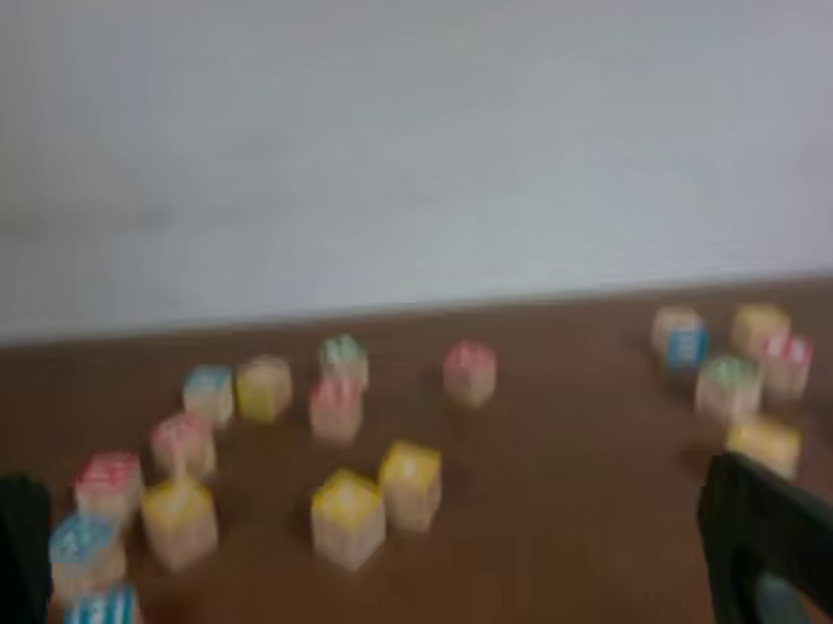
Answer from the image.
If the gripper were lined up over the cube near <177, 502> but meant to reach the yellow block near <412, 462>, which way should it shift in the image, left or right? Right.
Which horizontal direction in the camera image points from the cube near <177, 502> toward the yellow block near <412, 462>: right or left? Right.
